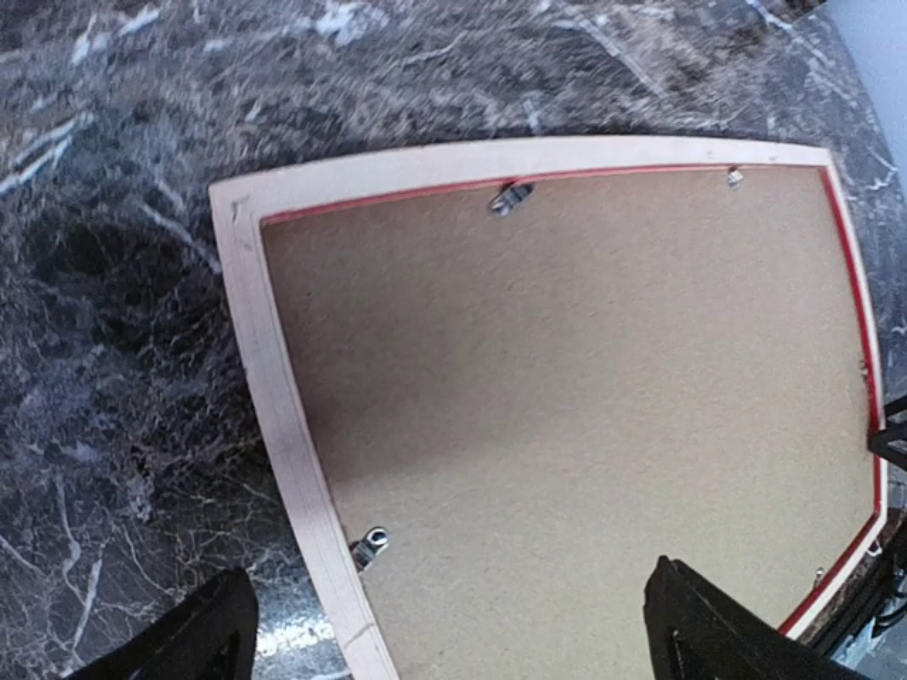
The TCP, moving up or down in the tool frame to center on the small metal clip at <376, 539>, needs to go 4.7 cm down.
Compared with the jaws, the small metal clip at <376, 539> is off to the left.
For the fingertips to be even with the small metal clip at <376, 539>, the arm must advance 6.1 cm.
